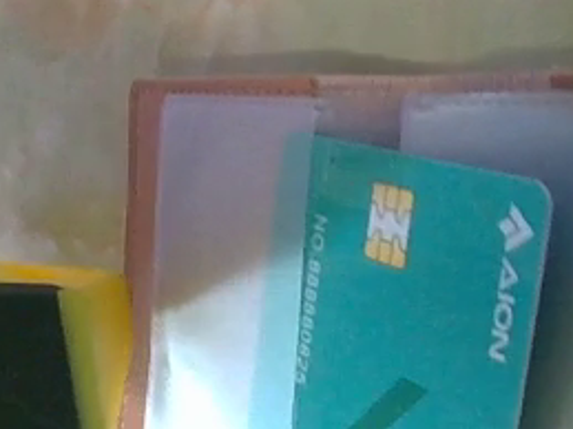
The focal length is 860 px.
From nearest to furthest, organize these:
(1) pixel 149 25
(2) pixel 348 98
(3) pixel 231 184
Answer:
1. (2) pixel 348 98
2. (3) pixel 231 184
3. (1) pixel 149 25

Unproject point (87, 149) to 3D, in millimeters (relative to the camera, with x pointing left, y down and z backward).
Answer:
(51, -17, -216)

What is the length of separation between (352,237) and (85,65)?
11.5 centimetres

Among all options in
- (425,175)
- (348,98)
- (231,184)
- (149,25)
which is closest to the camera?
(425,175)

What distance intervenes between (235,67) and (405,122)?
0.050 meters

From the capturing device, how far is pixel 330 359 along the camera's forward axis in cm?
13.4

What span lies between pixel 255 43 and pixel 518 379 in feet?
0.284

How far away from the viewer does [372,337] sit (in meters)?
0.127

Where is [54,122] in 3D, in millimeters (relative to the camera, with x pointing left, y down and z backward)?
(64, -25, -231)

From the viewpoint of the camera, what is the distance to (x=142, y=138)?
0.196 meters

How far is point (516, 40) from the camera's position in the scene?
123 millimetres

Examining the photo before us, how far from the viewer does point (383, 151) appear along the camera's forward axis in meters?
0.126

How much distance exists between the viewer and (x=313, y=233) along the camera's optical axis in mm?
139

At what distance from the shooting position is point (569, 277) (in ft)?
0.363

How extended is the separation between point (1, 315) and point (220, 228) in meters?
0.048

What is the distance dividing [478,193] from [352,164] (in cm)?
2.5

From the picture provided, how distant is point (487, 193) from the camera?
11.0 centimetres

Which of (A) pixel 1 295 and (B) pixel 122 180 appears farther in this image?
(B) pixel 122 180

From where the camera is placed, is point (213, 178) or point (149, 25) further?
point (149, 25)

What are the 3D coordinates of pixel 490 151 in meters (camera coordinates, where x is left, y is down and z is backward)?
(-0.028, -0.009, -0.120)

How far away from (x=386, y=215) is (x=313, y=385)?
32mm

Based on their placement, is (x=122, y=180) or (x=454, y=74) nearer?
(x=454, y=74)

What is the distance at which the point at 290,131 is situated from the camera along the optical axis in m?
0.152
